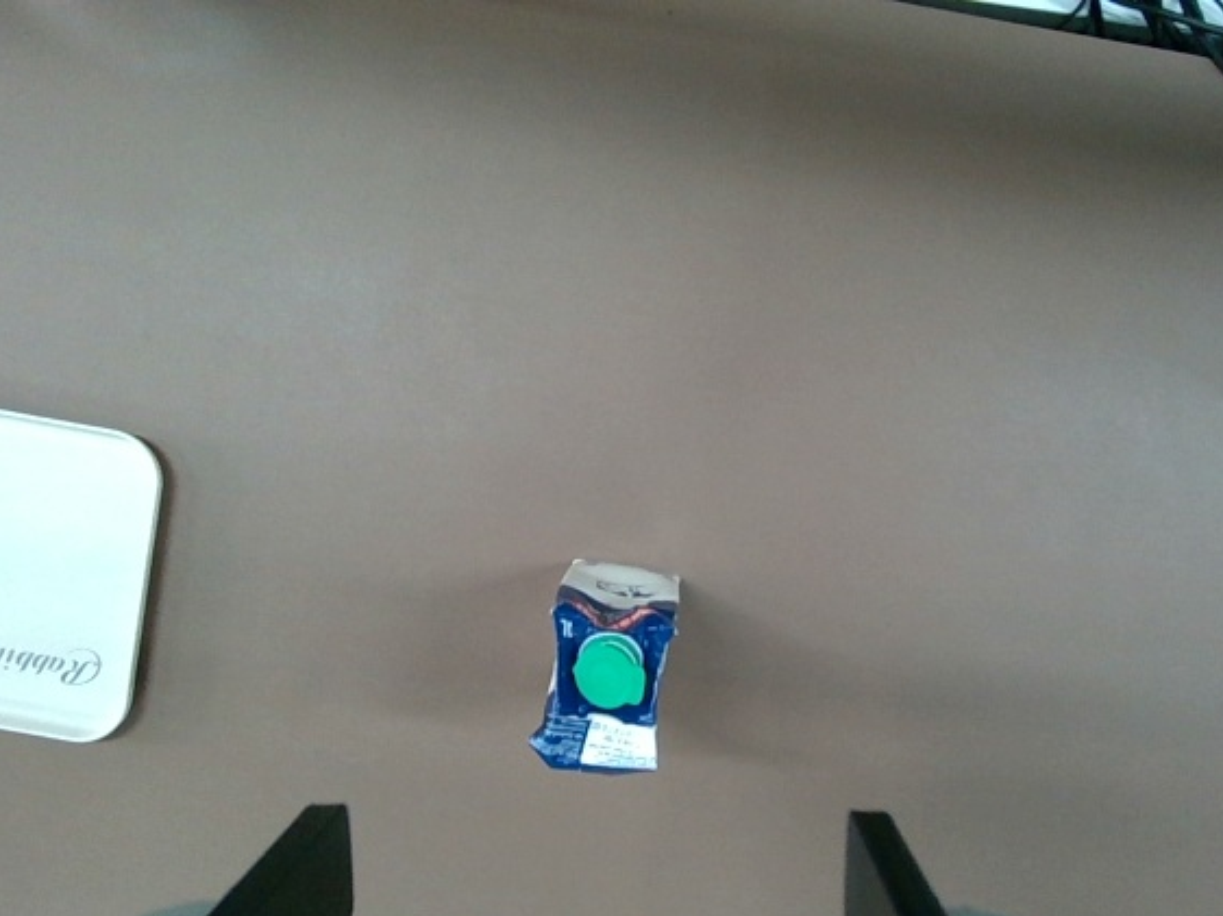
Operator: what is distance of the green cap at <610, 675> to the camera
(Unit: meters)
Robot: 0.403 m
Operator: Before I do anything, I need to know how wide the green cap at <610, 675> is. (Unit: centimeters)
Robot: 3.1 cm
